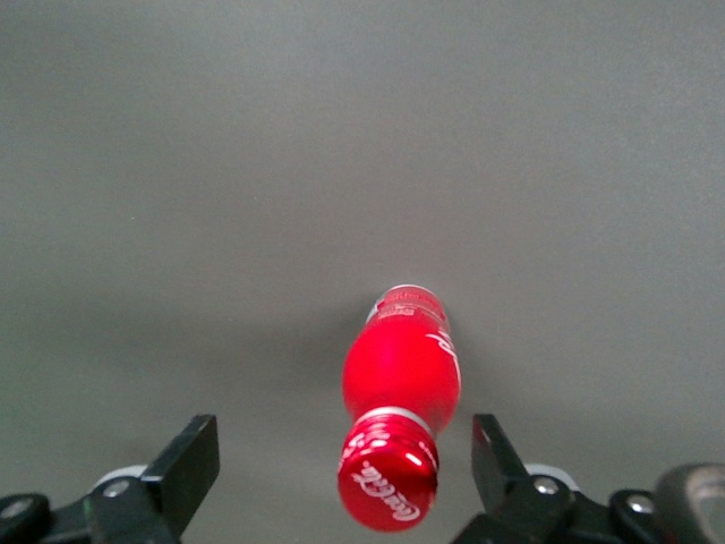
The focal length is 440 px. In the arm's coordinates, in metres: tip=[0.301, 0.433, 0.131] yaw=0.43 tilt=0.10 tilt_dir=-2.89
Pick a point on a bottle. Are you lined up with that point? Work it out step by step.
Bottle: pixel (401, 374)
Going straight down, the gripper lands at: (343, 413)
Gap right in the picture ≈ 0.021 m
Gap up in the picture ≈ 0.015 m
Picture right, in the arm's axes = (cos(yaw), sin(yaw)) = (cos(0.43), sin(0.43)) = (0.909, 0.417)
Picture up, in the arm's axes = (-sin(yaw), cos(yaw)) = (-0.417, 0.909)
Move = gap right × picture right + gap up × picture up = 0.021 × (0.909, 0.417) + 0.015 × (-0.417, 0.909) = (0.013, 0.022) m
New position = tip + move = (0.301, 0.433) + (0.013, 0.022) = (0.314, 0.455) m
Distance to move = √(0.013² + 0.022²) = 0.026 m
Lined up (within 0.02 m)? 0.026 ≥ 0.02, so no
